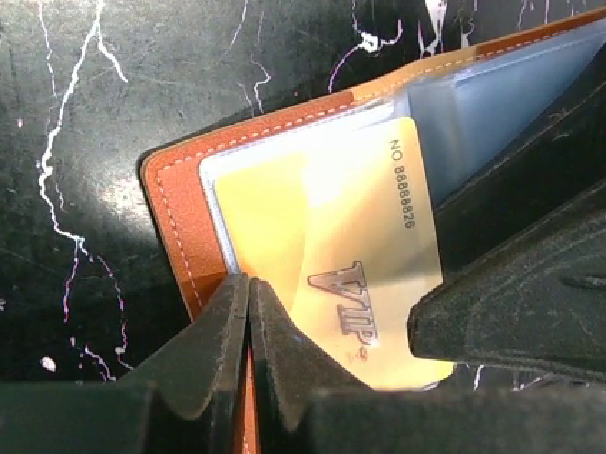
**How far does the brown card holder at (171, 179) sit from the gripper fingertips? Reply in plain English.**
The distance from the fingertips to the brown card holder is 37 millimetres.

**How far does the yellow card sit from the gripper fingertips? Reply in plain English.**
The distance from the fingertips to the yellow card is 29 millimetres.

